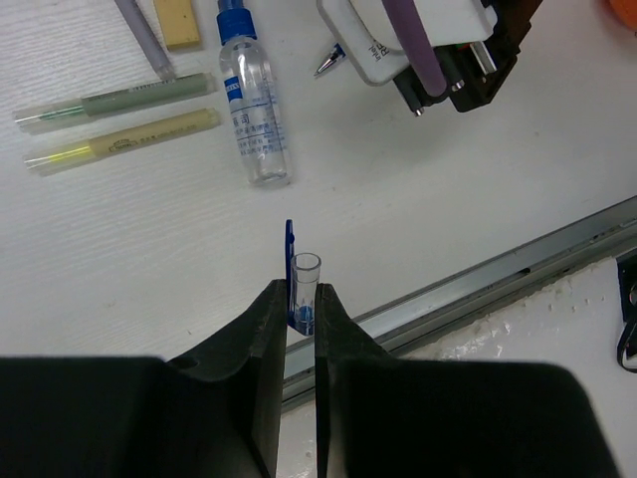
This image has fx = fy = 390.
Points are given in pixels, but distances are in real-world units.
Q: Estimate the distance that separates pixel (381, 267) and pixel (159, 292). Roughly is fine.
A: 17 centimeters
Q: Pixel (446, 275) vs pixel (150, 64): how much deeper into the scene is the first? Roughly is fine.
A: 10 centimeters
Q: Tell me the distance from the viewpoint to pixel (158, 107). Roughly is fine.
A: 25 centimeters
